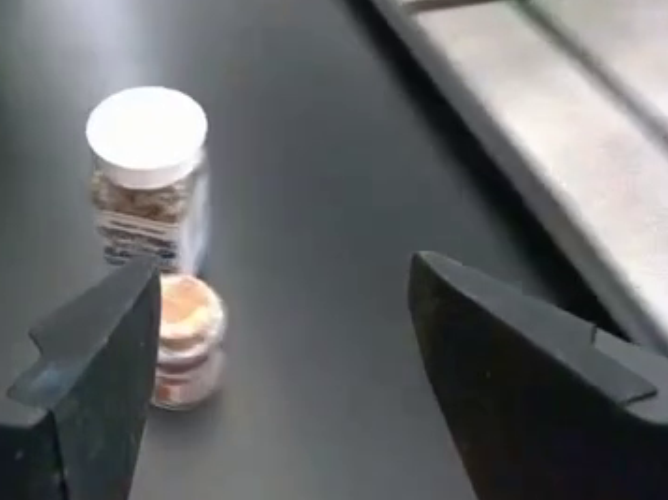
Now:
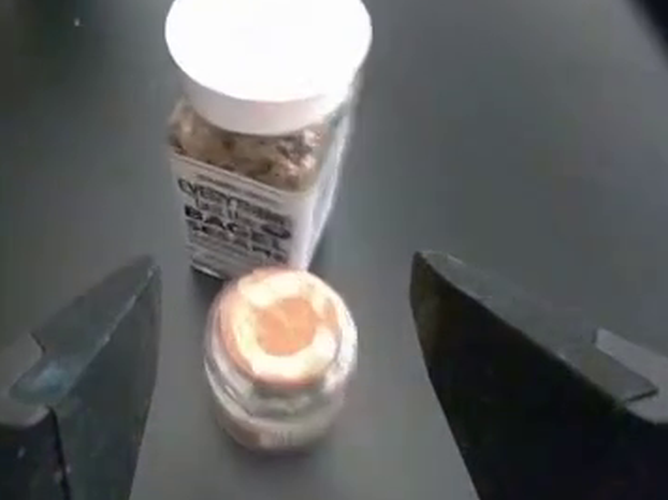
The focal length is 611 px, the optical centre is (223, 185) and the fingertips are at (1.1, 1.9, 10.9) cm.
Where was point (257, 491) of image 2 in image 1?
[173, 445]
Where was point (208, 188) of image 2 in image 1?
[118, 229]
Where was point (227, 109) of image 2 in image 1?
[128, 176]
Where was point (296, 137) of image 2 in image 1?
[170, 189]
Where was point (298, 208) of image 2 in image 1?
[177, 235]
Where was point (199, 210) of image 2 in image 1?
[113, 247]
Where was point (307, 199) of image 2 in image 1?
[182, 228]
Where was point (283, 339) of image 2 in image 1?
[175, 313]
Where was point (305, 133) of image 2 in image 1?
[175, 186]
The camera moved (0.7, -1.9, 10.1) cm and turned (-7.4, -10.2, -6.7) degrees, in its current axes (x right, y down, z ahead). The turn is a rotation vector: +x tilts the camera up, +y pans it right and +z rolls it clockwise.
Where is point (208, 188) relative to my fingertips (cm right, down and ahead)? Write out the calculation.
Same point in image 1: (118, 229)
Lens distortion: small
Corrected for the turn = (118, 229) rotated by (7.4, 10.2, 6.7) degrees = (228, 144)
Parallax in y = 144 - 188 = -44 px
Pixels from centre = 144 - 185 = -41 px
Depth = (focal length * move down - pixels from centre * move ahead) / parallax = (611 * (-1.9) - (-41) * 10.1) / (-44) = (-1160.9 - (-414.1)) / (-44) = -746.8 / (-44) = 17.0 cm
Right of the camera = (x - centre x) * depth / focal length = (208 - 223) * 17.0 / 611 = -0.4 cm
Down from the camera = (y - centre y) * depth / focal length = (188 - 185) * 17.0 / 611 = 0.1 cm
Offset = (right, down, depth) - fingertips = (-0.4, 0.1, 17.0) - (1.1, 1.9, 10.9) = (-1.5, -1.8, 6.1) cm
Between the fingers? no
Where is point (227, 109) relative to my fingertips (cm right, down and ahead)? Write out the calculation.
Same point in image 1: (128, 176)
Lens distortion: small
Corrected for the turn = (128, 176) rotated by (7.4, 10.2, 6.7) degrees = (243, 92)
Parallax in y = 92 - 109 = -17 px
Pixels from centre = 92 - 185 = -93 px
Depth = (focal length * move down - pixels from centre * move ahead) / parallax = (611 * (-1.9) - (-93) * 10.1) / (-17) = (-1160.9 - (-939.3)) / (-17) = -221.6 / (-17) = 13.0 cm
Right of the camera = (x - centre x) * depth / focal length = (227 - 223) * 13.0 / 611 = 0.1 cm
Down from the camera = (y - centre y) * depth / focal length = (109 - 185) * 13.0 / 611 = -1.6 cm
Offset = (right, down, depth) - fingertips = (0.1, -1.6, 13.0) - (1.1, 1.9, 10.9) = (-1.0, -3.5, 2.1) cm
Between the fingers? no
